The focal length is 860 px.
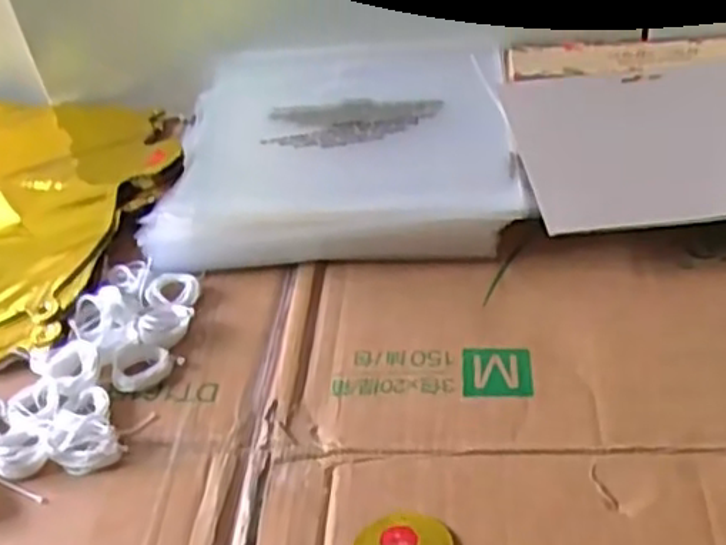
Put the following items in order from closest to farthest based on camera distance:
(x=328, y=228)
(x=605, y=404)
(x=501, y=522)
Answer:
1. (x=501, y=522)
2. (x=605, y=404)
3. (x=328, y=228)

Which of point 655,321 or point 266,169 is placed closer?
point 655,321

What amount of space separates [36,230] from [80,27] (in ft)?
0.658

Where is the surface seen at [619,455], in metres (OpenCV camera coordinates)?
(0.113, 0.081, 0.379)

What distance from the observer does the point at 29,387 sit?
1.462ft

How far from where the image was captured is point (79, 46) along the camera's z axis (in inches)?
26.74

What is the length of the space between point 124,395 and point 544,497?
0.709ft

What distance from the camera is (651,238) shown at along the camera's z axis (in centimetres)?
49.0

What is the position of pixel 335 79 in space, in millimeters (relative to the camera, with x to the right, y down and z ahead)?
(-20, -143, 638)

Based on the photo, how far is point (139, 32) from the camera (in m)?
0.665

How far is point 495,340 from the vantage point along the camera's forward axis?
446mm

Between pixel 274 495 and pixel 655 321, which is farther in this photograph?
pixel 655 321

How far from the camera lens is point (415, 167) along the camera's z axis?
1.742 ft

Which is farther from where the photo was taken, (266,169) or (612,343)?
(266,169)

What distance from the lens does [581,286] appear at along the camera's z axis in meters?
0.471

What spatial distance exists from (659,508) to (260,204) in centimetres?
27.1

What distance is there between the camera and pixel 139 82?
0.688m

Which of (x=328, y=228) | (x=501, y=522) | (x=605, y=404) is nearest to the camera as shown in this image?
(x=501, y=522)

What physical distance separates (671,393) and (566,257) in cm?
11.1

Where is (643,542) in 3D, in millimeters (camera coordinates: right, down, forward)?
(114, 109, 347)

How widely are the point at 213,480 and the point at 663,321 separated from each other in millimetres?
240

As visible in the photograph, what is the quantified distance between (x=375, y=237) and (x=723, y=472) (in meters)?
0.227

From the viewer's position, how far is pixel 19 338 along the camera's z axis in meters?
0.471
